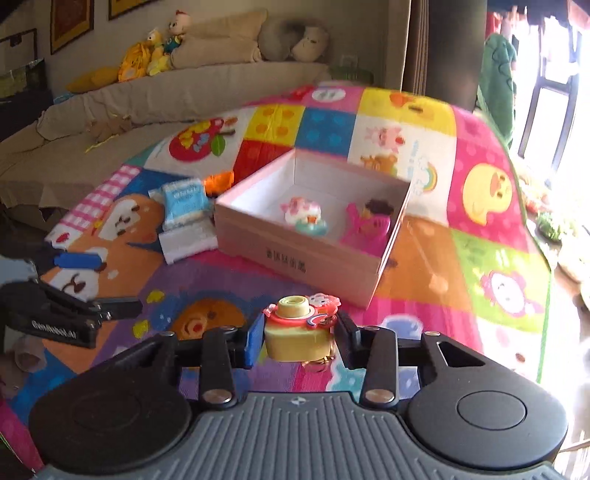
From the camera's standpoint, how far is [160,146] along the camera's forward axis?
496 millimetres

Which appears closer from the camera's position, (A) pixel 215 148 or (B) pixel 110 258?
(B) pixel 110 258

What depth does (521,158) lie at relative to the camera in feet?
6.674

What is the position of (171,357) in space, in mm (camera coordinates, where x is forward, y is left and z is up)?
(72, 38, -33)

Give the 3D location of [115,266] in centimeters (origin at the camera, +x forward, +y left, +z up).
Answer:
(30.9, 24.3, -2.3)

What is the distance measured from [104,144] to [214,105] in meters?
0.569

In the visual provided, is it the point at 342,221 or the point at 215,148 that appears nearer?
the point at 342,221

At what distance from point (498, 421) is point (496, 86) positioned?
1469mm

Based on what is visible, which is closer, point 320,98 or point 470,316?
point 470,316

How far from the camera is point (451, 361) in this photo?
0.242ft

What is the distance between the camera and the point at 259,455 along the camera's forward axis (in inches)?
1.53

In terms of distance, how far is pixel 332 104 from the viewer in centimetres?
48.1

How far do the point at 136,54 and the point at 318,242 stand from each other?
173.5 cm

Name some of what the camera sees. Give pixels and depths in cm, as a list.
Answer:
- pink comb (368,229): 34.1 cm
- small cartoon toy (304,216): 34.6 cm

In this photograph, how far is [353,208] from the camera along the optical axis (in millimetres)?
394

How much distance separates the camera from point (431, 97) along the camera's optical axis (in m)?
0.732

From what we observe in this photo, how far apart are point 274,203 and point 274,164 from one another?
0.062m

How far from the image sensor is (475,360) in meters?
0.067
